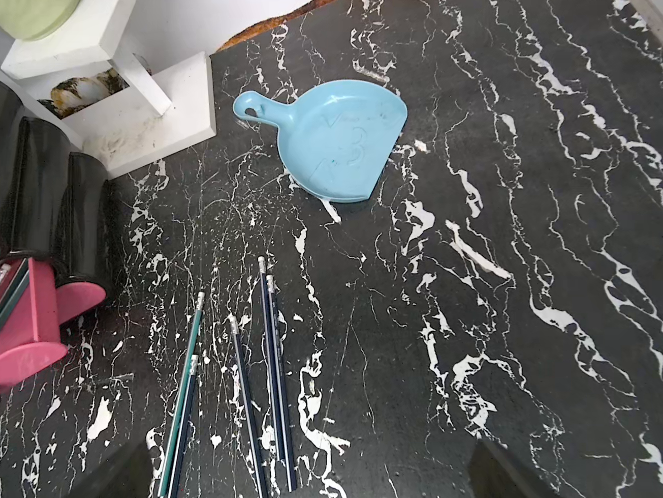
3D dist point (353, 245) to point (430, 26) (mm): 284
estimated 3D distance, point (259, 382) to point (483, 366) (mm): 204
point (530, 420) z distance from camera (mm): 266
sensor-to-point (483, 366) distance (mm): 287
Distance (point (530, 420), point (511, 452)) (mm): 27
point (101, 273) depth estimate (mm): 370
estimated depth of point (259, 382) (mm): 327
